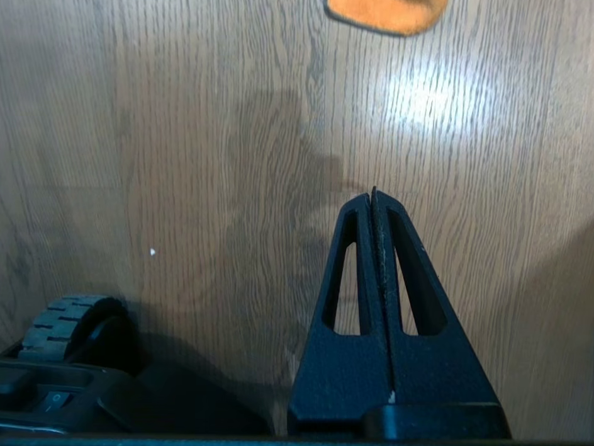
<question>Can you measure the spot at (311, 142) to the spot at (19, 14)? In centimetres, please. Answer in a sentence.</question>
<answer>I'd say 36.5 cm.</answer>
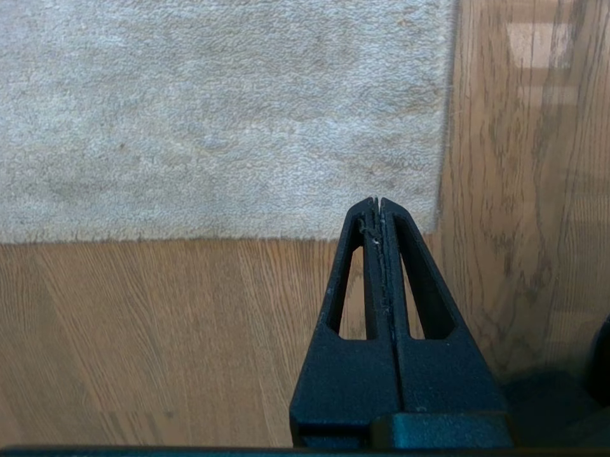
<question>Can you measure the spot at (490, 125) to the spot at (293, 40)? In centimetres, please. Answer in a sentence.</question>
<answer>I'd say 21.8 cm.</answer>
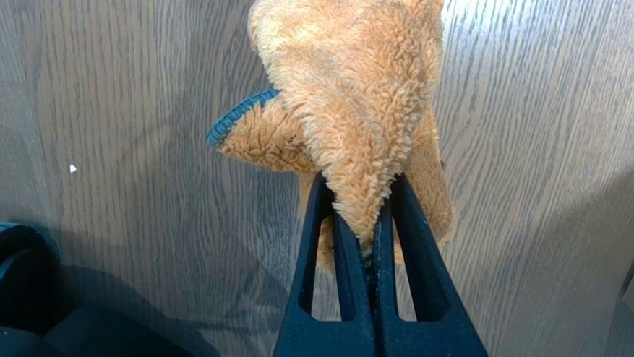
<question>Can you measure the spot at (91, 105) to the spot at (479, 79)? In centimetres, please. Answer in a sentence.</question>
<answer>I'd say 36.1 cm.</answer>
